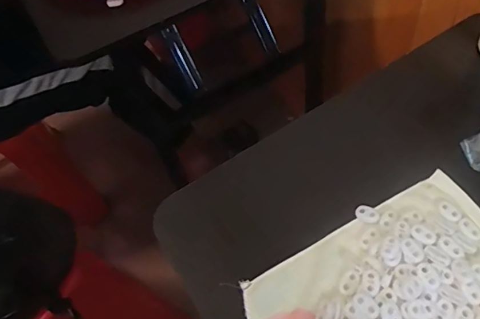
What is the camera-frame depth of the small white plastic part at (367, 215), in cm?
41.5
